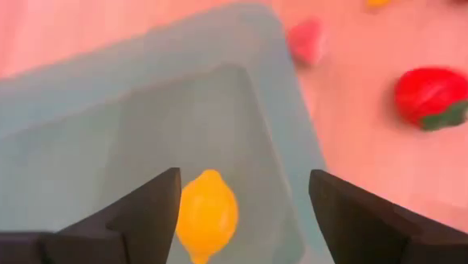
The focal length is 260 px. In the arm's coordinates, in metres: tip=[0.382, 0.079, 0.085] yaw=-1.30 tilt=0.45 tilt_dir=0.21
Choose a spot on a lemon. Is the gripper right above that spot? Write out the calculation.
Lemon: pixel (207, 213)
Spot straight below the gripper: (230, 177)
Error right in the image ≈ -0.016 m
Error up in the image ≈ -0.020 m
Image right, in the arm's axes = (cos(yaw), sin(yaw)) = (cos(-1.30), sin(-1.30)) = (0.267, -0.964)
Image up, in the arm's axes = (-sin(yaw), cos(yaw)) = (0.964, 0.267)
Move = error right × image right + error up × image up = -0.016 × (0.267, -0.964) + (-0.020) × (0.964, 0.267) = (-0.024, 0.010) m
Goal = tip + move = (0.382, 0.079) + (-0.024, 0.010) = (0.358, 0.089) m
Distance to move = √((-0.024)² + 0.010²) = 0.026 m
Lined up (within 0.02 m)? 0.026 ≥ 0.02, so no
